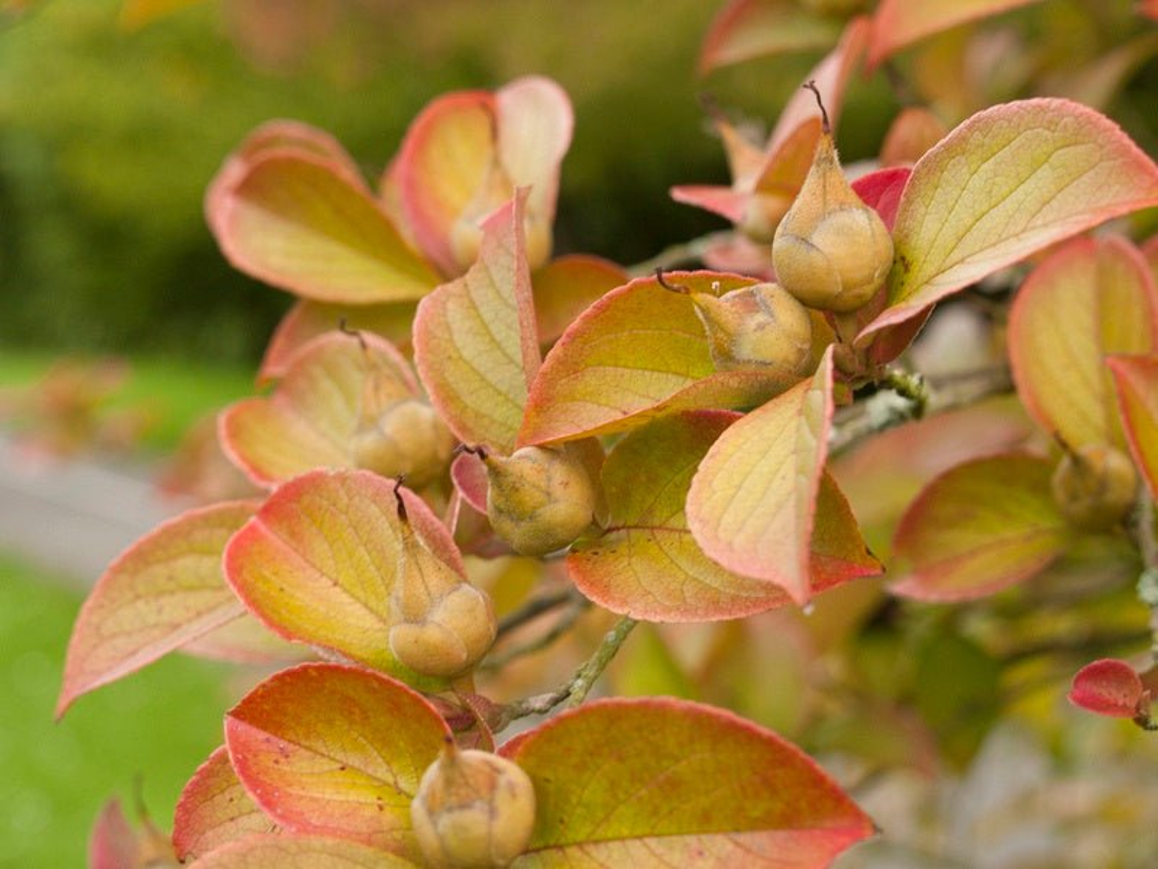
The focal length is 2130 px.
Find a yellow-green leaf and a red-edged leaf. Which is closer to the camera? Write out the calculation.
Yellow-green leaf: at (766, 487), depth: about 25.3 cm
Red-edged leaf: at (666, 545), depth: about 28.4 cm
Depths: 25.3 < 28.4
Answer: yellow-green leaf
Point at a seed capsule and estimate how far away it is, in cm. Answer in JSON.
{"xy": [831, 241], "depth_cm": 26.8}
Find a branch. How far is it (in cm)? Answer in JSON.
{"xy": [575, 681], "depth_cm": 28.7}
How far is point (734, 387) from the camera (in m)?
0.27
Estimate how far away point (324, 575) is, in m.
0.30
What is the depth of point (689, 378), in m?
0.28
